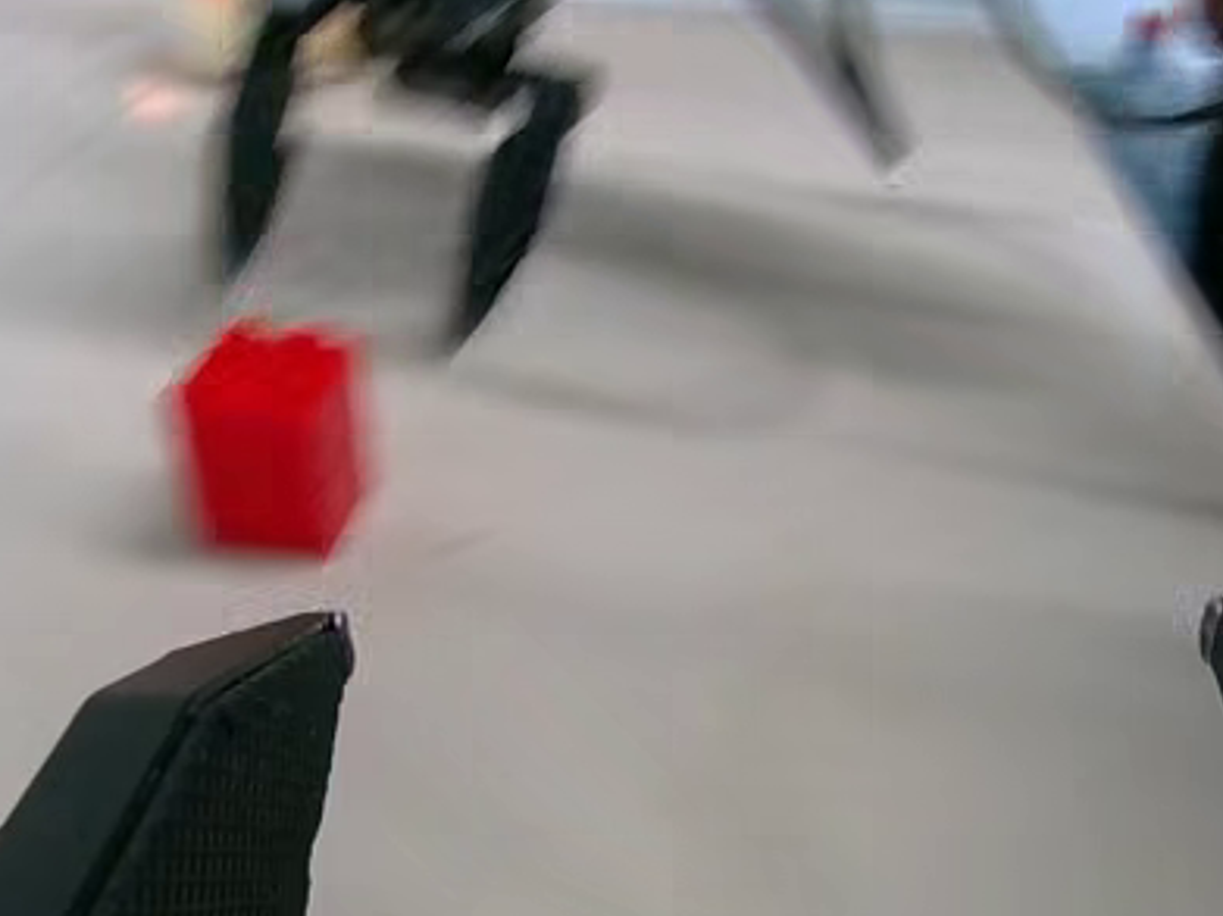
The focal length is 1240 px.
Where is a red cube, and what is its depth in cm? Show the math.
Position in the image: (273, 398)
Endpoints: (270, 329), (270, 548)
Span in pixels = 548 - 329 = 219 px
True span: about 4.6 cm
Depth = focal length * true span / span in pixels = 1240 * 4.6 / 219 = 26.0 cm
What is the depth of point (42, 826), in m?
0.065
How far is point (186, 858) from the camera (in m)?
0.068
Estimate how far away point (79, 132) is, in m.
0.464
